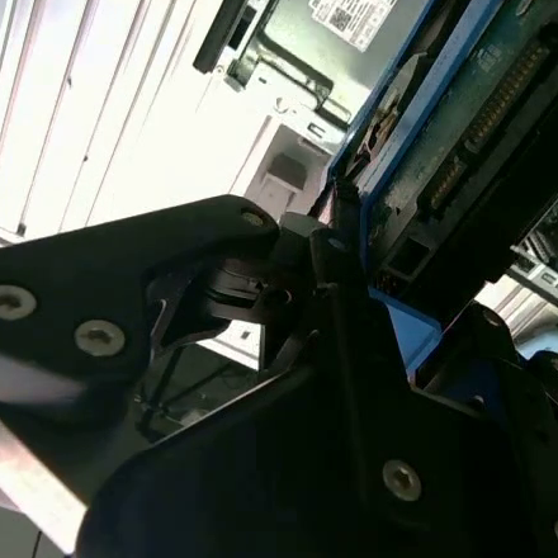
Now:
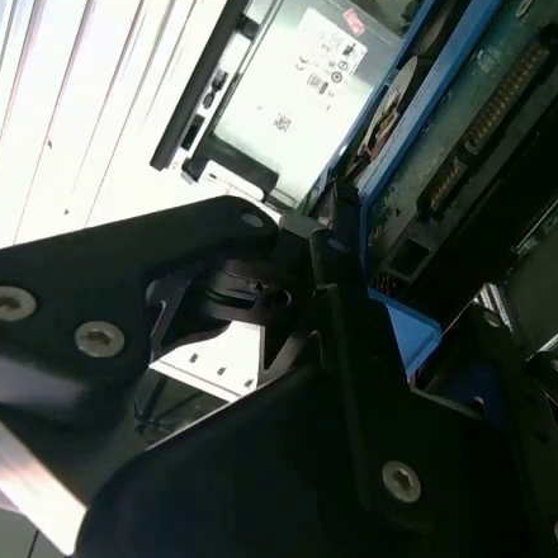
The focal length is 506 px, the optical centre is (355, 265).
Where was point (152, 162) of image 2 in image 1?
[196, 63]
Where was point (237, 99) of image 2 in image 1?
out of view
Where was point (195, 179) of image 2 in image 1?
[243, 84]
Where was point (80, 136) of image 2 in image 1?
[102, 71]
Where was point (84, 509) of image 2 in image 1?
on the gripper
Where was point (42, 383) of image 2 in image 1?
on the gripper
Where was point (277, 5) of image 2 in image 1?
out of view
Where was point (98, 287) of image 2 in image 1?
on the gripper
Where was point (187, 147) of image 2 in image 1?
[234, 47]
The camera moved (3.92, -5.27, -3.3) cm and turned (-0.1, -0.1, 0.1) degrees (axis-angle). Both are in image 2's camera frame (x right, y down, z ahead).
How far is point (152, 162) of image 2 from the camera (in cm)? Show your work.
In image 1: (196, 63)
Lens distortion: small
Without the rotation = (196, 63) rotated by (0.1, 0.1, -0.1) degrees = (197, 62)
Parallax in y = 62 − 162 = -100 px
Pixels from centre = 62 − 265 = -203 px
Depth = (focal length × move down − pixels from centre × move ahead) / parallax = (506 × (-5.27) − (-203) × (-3.3)) / (-100) = (-2666.62 − 669.9) / (-100) = -3336.52 / (-100) = 33.4 cm
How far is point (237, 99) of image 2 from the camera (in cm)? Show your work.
In image 1: out of view, so can't triangulate
Depth ≈ 32.3 cm
